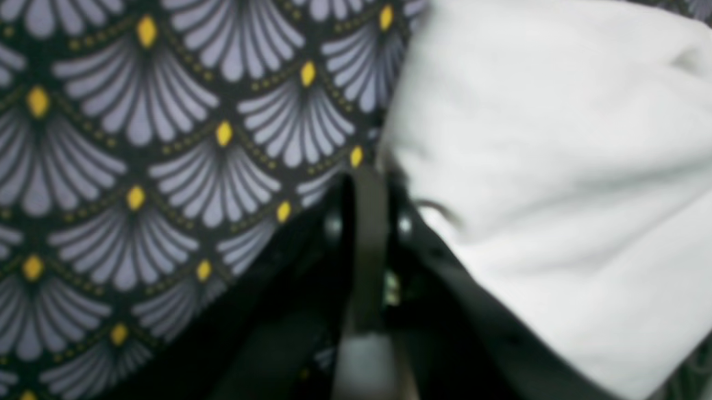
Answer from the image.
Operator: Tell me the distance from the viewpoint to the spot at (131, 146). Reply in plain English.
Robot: The range from the camera to the spot at (131, 146) is 8.6 cm.
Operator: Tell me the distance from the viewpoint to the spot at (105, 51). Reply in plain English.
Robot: The range from the camera to the spot at (105, 51) is 8.0 cm.
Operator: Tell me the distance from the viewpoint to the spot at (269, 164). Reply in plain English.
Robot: The range from the camera to the spot at (269, 164) is 9.8 cm.
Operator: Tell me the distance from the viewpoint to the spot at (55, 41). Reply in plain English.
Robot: The range from the camera to the spot at (55, 41) is 7.6 cm.
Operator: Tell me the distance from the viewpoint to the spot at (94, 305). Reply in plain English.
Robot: The range from the camera to the spot at (94, 305) is 9.2 cm.
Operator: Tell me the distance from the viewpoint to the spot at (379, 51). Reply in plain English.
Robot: The range from the camera to the spot at (379, 51) is 10.0 cm.
